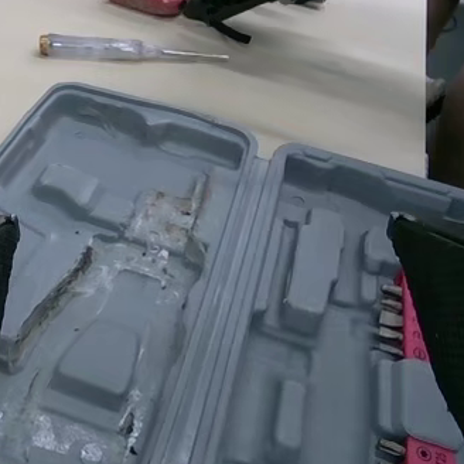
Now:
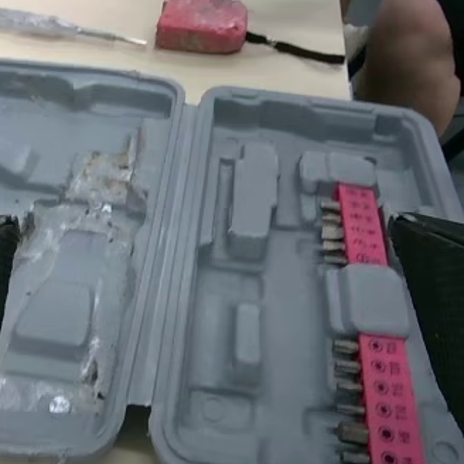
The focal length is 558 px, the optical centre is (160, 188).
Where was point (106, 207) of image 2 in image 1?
[164, 252]
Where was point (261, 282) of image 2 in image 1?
[309, 358]
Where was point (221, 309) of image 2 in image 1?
[266, 381]
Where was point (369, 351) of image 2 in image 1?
[417, 458]
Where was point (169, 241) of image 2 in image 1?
[222, 300]
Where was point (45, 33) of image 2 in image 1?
[127, 57]
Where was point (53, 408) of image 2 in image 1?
[84, 454]
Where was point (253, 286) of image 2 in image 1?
[302, 362]
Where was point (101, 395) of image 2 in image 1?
[133, 450]
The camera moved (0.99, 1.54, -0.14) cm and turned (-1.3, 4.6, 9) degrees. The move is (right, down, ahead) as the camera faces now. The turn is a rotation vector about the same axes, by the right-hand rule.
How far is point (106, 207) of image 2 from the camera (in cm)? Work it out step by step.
In image 1: (164, 252)
Lens distortion: small
Without the rotation = (164, 252) rotated by (1.3, -4.6, -9) degrees = (128, 241)
Parallax in y = 241 - 207 = 34 px
Pixels from centre = 241 - 188 = 53 px
Depth = (focal length * move down - pixels from centre * move ahead) / parallax = (558 * 1.54 - 53 * (-0.14)) / 34 = (859.32 - (-7.42)) / 34 = 866.74 / 34 = 25.5 cm
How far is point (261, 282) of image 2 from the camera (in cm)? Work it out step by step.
In image 1: (309, 358)
Lens distortion: small
Without the rotation = (309, 358) rotated by (1.3, -4.6, -9) degrees = (284, 320)
Parallax in y = 320 - 282 = 38 px
Pixels from centre = 320 - 188 = 132 px
Depth = (focal length * move down - pixels from centre * move ahead) / parallax = (558 * 1.54 - 132 * (-0.14)) / 38 = (859.32 - (-18.48)) / 38 = 877.8 / 38 = 23.1 cm
